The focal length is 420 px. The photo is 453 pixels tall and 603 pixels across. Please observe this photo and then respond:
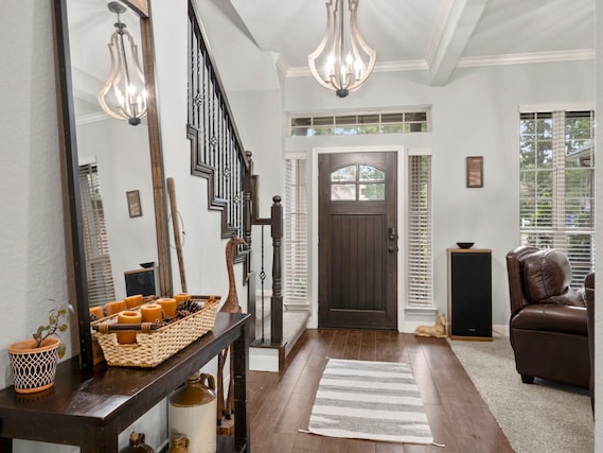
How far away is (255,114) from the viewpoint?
15.8ft

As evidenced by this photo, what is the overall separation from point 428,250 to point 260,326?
2.14 m

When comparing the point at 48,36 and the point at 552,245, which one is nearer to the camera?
the point at 48,36

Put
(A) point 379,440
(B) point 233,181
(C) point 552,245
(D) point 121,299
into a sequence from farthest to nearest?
1. (C) point 552,245
2. (B) point 233,181
3. (A) point 379,440
4. (D) point 121,299

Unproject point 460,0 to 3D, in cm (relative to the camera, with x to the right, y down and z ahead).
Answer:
(118, -168, 313)

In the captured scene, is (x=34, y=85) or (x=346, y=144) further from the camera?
(x=346, y=144)

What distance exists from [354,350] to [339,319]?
86 centimetres

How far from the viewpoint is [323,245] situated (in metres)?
4.87

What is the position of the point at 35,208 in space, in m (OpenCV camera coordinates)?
(-0.74, -0.05, 1.14)

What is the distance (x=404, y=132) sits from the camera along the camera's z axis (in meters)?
4.85

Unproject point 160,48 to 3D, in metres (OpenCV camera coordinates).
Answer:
(-0.66, -0.83, 1.93)

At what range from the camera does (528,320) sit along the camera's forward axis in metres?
2.95

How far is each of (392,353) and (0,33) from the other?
369 centimetres

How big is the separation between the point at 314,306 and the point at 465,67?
10.4ft

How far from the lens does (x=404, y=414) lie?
2585 mm

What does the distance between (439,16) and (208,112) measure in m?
2.36

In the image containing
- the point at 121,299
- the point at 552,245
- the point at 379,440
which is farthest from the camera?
the point at 552,245

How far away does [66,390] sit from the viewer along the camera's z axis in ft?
3.33

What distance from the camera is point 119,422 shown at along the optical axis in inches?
36.5

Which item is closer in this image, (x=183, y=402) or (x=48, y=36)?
(x=48, y=36)

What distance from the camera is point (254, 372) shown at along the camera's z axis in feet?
10.9

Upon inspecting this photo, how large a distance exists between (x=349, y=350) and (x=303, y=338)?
23.3 inches

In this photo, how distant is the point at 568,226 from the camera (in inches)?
179
